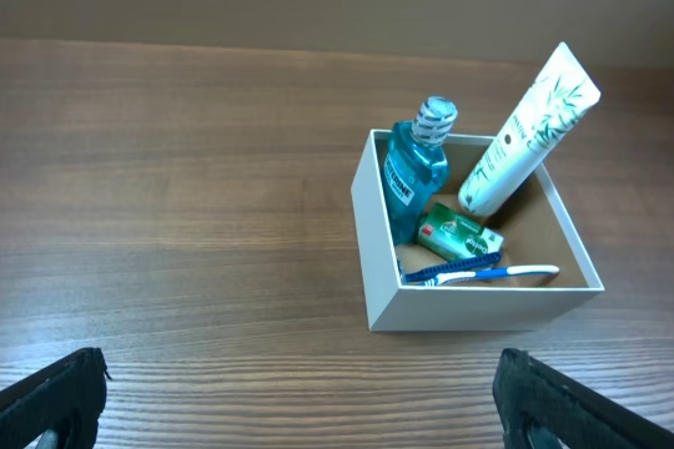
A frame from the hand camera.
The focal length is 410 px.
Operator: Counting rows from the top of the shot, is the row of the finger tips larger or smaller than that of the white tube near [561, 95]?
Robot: The row number is larger for the finger tips.
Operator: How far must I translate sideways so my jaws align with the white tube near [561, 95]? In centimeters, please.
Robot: Around 22.4cm right.
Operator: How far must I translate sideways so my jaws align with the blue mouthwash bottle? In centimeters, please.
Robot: Around 10.3cm right.
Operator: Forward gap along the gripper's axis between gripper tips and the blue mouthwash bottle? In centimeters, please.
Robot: 28.7cm or so.
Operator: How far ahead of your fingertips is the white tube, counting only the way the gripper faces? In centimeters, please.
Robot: 29.1cm from the fingertips.
